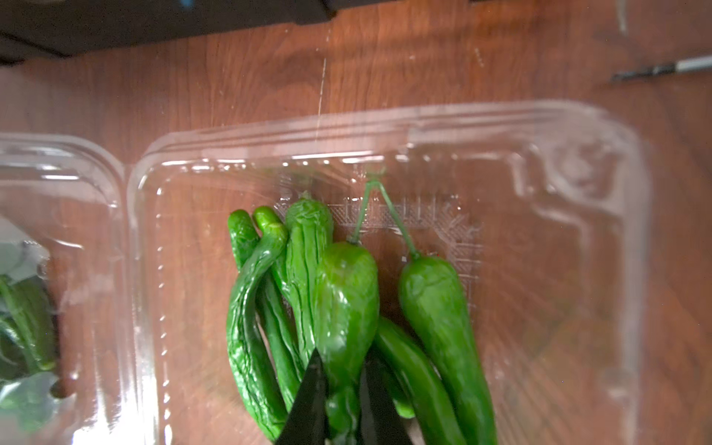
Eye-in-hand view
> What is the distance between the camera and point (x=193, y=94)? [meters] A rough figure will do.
Approximately 0.14 meters.
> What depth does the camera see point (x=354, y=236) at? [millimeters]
Approximately 110 millimeters.
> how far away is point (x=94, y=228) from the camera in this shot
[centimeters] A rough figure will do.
Approximately 17 centimeters.
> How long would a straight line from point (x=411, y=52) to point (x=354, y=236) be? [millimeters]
Approximately 74 millimeters.
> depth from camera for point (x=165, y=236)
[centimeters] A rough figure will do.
Approximately 15 centimeters.
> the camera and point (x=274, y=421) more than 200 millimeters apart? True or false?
False.
